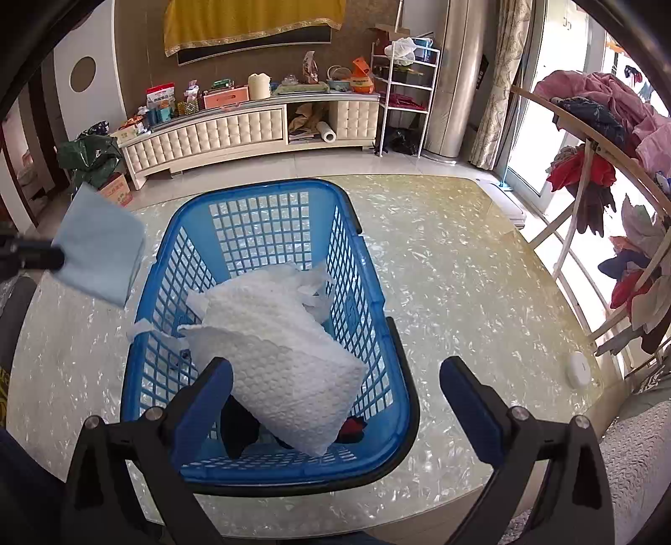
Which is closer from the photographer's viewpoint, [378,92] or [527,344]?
[527,344]

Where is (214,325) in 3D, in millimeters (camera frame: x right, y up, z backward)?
(-86, -27, -163)

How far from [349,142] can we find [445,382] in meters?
1.707

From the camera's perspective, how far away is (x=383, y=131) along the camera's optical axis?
141.3 centimetres

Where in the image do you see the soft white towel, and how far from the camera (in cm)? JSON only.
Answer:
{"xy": [276, 352], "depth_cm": 16.1}

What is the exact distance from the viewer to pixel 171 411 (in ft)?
0.213

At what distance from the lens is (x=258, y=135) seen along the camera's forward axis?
1329mm

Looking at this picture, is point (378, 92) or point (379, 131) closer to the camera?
point (378, 92)

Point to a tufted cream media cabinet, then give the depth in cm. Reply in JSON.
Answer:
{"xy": [235, 130], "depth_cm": 125.7}

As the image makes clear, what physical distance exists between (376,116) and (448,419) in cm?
168.1

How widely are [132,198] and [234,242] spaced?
165.5 cm

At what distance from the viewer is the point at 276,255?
31.8cm

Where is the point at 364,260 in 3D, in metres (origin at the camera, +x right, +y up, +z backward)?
(0.019, 0.019, -0.191)

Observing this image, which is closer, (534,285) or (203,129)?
(534,285)

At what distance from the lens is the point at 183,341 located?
0.624ft

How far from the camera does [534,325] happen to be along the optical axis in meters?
0.312

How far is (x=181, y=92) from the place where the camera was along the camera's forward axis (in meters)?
1.030

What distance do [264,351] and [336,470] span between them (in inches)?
3.45

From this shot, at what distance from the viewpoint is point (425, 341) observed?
0.297m
